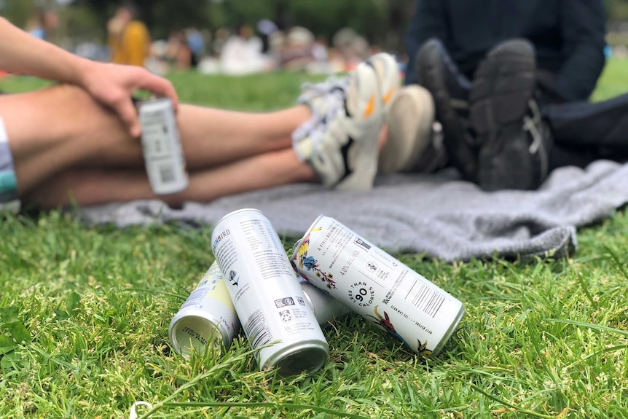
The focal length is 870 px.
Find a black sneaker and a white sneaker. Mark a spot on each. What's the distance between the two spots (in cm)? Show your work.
Black sneaker: at (508, 119), depth ≈ 165.2 cm
White sneaker: at (344, 132), depth ≈ 168.0 cm
Offset in the image plane ≈ 31.0 cm
Depth offset = 168.0 − 165.2 = 2.8 cm
Straight-line distance = √(offset in the image plane² + depth offset²) = √(31.0² + 2.8²) = 31.1 cm
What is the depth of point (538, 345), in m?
1.136
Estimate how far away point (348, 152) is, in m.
1.721
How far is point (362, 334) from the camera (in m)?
1.198
